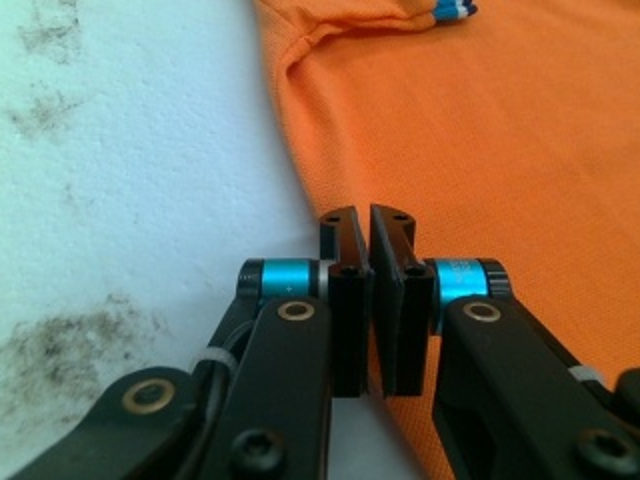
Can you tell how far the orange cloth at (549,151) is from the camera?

About 0.141 m.

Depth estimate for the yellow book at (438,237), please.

Can't see any yellow book.

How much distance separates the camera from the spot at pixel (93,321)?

About 0.102 m.

